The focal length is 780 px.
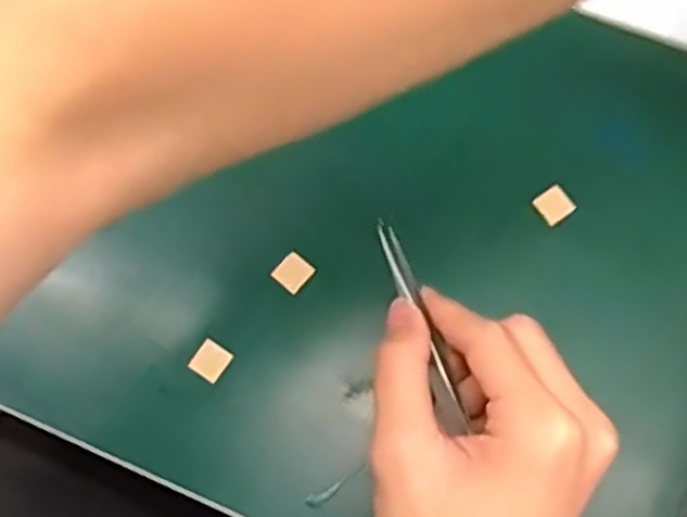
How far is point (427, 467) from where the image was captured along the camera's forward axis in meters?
0.28

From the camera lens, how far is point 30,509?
0.54 metres

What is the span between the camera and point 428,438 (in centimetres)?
27.9

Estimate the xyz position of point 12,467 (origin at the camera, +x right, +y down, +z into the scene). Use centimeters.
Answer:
(-23.2, 14.7, 55.0)

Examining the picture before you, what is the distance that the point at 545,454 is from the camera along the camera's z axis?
0.844ft

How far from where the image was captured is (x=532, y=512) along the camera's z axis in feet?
0.85

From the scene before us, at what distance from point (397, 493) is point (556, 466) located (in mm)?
59

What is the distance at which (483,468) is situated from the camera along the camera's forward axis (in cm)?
26.8

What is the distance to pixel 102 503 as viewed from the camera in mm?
536

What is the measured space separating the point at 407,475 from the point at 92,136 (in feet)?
0.52

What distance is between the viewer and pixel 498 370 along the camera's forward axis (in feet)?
0.90

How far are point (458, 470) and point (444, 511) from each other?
1.5 cm

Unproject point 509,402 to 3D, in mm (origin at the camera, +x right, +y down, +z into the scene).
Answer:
(58, 50, 269)

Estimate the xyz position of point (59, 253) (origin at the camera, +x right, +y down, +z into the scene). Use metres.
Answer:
(-0.079, -0.001, 0.223)

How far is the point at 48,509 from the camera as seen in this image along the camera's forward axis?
53.6 cm

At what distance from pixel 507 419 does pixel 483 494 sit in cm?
2.7
